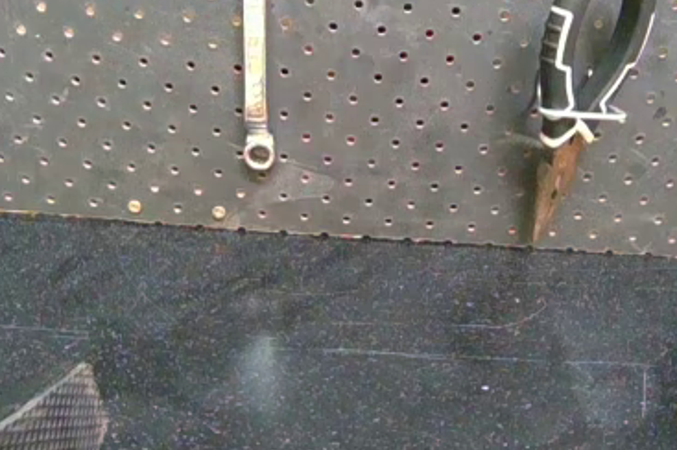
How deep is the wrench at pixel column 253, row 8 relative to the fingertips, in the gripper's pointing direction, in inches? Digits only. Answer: 9.6
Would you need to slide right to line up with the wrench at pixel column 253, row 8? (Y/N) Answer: N
